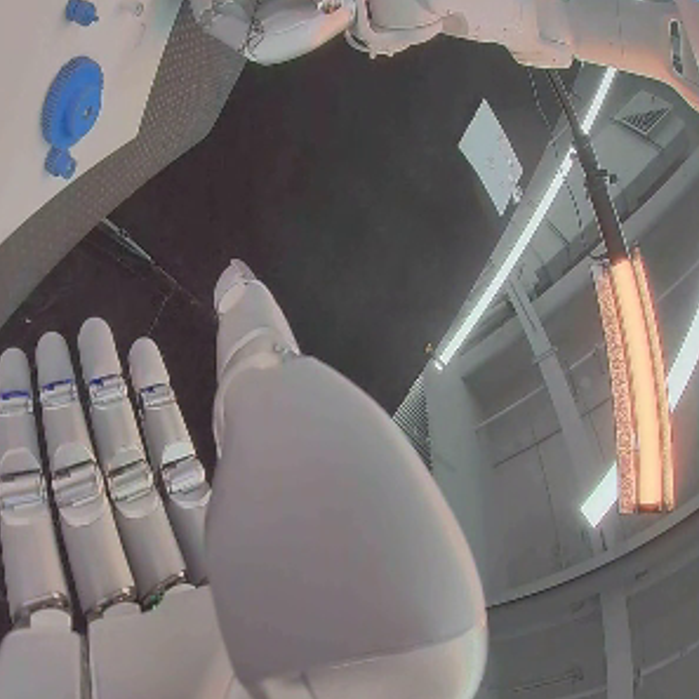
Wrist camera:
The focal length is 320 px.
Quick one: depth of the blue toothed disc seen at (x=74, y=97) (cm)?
13.9 centimetres
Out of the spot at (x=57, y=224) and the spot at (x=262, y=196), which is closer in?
the spot at (x=57, y=224)
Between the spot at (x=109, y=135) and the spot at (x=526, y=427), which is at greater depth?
the spot at (x=526, y=427)
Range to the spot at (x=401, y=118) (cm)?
101.4 centimetres
